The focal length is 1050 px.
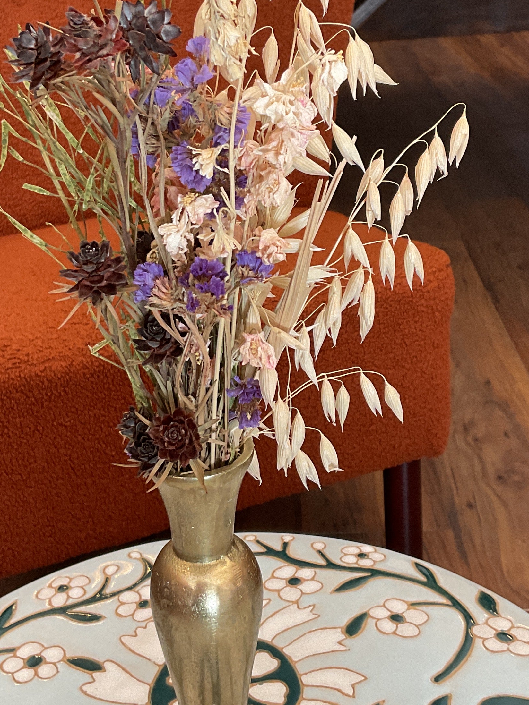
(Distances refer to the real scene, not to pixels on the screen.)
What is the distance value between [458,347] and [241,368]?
1436 millimetres

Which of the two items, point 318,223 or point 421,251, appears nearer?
point 318,223

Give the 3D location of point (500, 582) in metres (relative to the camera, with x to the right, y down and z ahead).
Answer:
(0.28, 0.28, 1.28)

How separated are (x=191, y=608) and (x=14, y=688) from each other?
190 mm

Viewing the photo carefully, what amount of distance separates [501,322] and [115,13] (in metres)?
1.65

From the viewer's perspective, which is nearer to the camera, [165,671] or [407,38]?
[165,671]

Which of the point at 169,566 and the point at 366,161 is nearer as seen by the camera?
the point at 169,566

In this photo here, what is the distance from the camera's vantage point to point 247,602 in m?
0.57

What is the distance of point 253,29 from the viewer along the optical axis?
17.6 inches

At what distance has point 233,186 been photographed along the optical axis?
42 cm

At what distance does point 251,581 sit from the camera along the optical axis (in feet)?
1.88

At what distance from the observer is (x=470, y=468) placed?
1.53 m

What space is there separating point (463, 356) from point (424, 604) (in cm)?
117

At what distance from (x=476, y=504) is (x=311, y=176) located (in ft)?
1.66

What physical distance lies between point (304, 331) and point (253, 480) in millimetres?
626

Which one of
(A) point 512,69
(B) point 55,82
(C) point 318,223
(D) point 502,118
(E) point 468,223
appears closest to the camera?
(B) point 55,82

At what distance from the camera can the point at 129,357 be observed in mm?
511

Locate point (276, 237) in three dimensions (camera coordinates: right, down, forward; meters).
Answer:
(0.00, -0.05, 0.44)

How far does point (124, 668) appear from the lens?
702 millimetres

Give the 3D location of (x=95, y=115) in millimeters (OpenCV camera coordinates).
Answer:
(-70, -99, 431)

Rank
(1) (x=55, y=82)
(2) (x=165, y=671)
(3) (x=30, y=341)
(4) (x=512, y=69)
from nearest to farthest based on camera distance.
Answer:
(1) (x=55, y=82) < (2) (x=165, y=671) < (3) (x=30, y=341) < (4) (x=512, y=69)

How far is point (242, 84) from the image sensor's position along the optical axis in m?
0.44

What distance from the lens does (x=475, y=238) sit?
2423 mm
